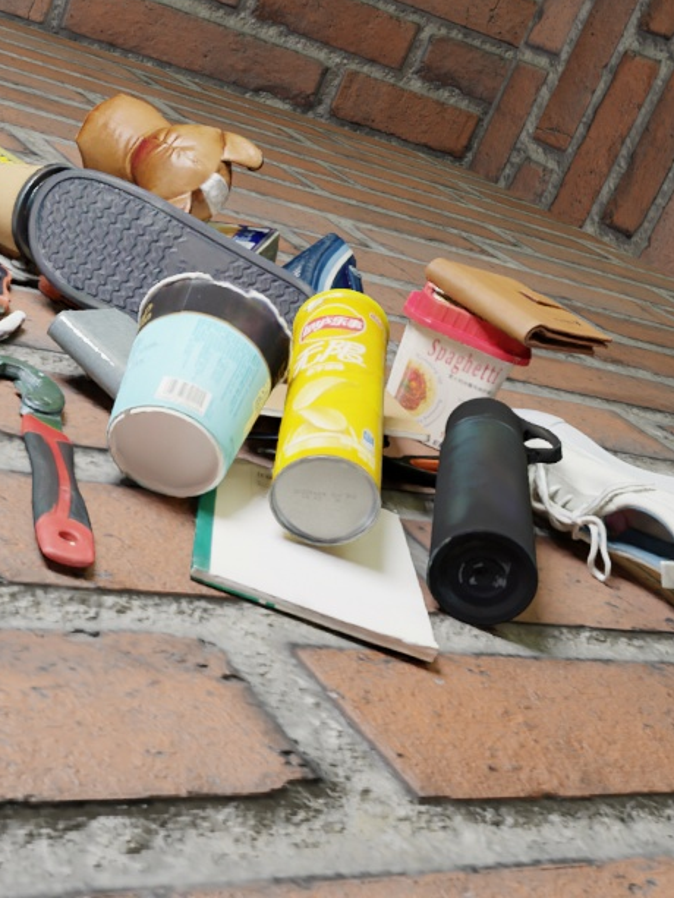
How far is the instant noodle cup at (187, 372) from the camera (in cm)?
87.3
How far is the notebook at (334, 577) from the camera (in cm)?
86.2
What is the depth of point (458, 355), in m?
1.132
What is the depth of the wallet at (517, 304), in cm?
114.1
